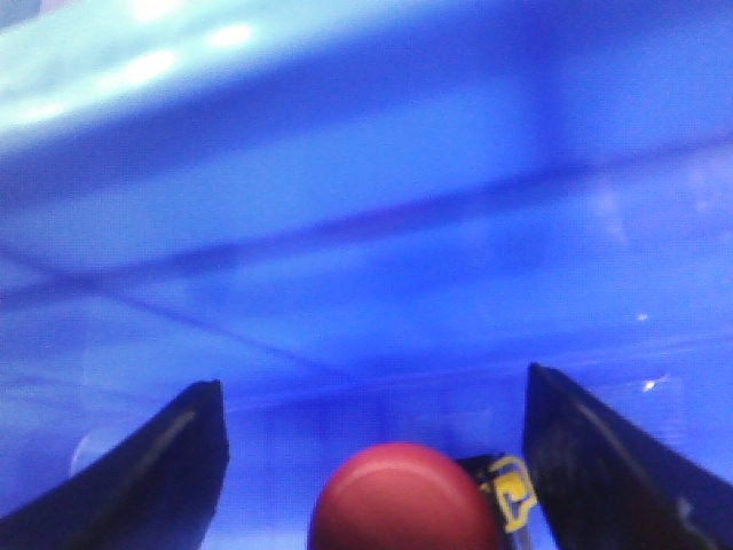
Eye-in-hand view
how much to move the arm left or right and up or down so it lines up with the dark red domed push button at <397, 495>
4 mm right and 10 mm down

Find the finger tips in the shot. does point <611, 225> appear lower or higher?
higher

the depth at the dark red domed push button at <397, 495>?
109 mm

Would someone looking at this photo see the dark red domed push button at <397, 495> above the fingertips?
no

